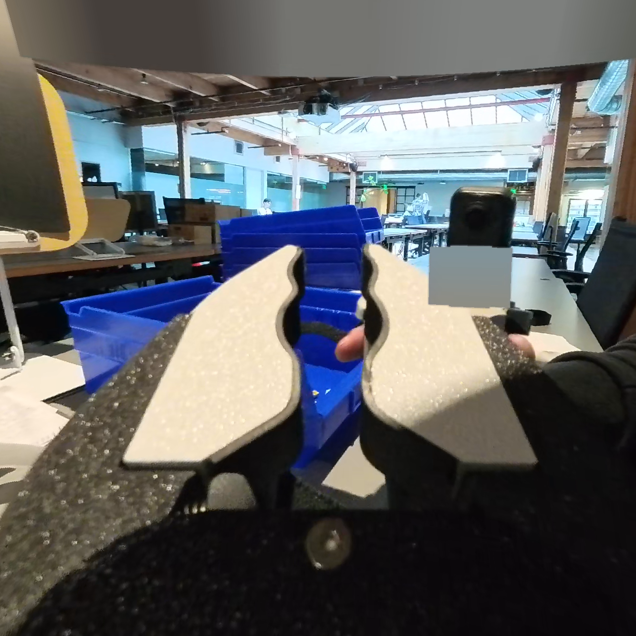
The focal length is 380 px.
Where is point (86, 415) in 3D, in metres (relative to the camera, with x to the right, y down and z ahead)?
(-0.042, 0.017, 0.074)

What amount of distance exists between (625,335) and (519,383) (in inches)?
64.51

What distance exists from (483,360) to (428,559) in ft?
0.142

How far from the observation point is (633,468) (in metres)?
0.308

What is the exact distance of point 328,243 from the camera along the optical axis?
2.211 ft

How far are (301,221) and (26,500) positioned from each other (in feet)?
2.150

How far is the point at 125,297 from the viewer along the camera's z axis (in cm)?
45.4

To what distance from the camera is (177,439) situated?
6.9 centimetres

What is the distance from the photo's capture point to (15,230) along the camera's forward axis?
1.489 feet

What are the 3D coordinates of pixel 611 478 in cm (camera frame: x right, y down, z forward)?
(4.6, 2.5, 6.1)

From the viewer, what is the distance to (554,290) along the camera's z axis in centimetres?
125.4

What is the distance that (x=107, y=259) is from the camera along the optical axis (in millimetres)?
1711

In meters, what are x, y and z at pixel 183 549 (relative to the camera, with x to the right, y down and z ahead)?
(-0.017, 0.029, 0.052)

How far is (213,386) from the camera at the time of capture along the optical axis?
7.8cm

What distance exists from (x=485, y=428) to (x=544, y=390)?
0.054 ft

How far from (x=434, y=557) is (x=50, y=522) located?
53 millimetres

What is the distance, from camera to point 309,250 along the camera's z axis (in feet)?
2.258
